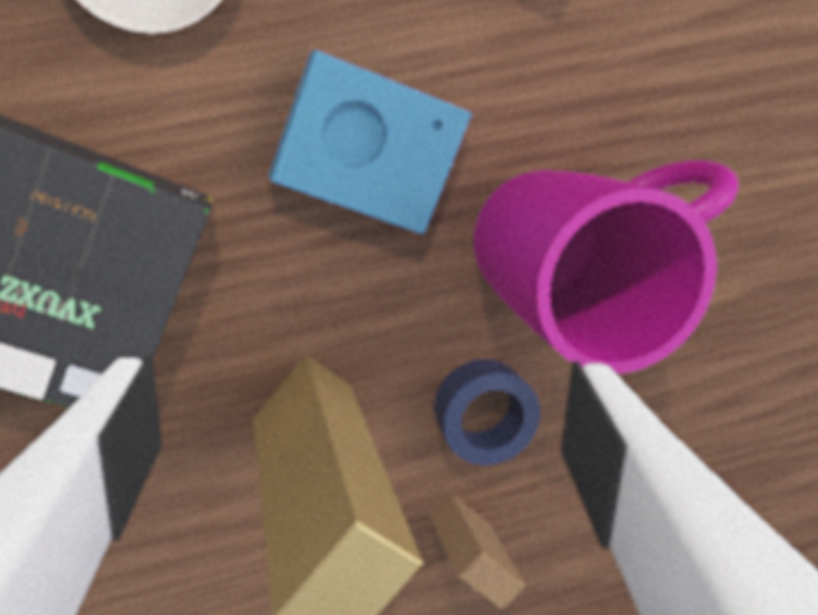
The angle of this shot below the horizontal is 67°.
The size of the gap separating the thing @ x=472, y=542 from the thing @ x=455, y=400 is 2.7 centimetres.
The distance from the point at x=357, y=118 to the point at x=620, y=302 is 13.9 centimetres.
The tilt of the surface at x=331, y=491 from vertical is 0°.
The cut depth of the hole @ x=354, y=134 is 0.5 centimetres.
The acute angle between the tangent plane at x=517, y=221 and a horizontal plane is 88°.
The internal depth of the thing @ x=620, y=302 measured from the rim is 7.8 centimetres.
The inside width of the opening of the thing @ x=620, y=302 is 6.2 centimetres.
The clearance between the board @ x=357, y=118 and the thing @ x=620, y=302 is 2.6 centimetres.
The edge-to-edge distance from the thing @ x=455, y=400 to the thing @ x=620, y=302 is 3.1 centimetres.
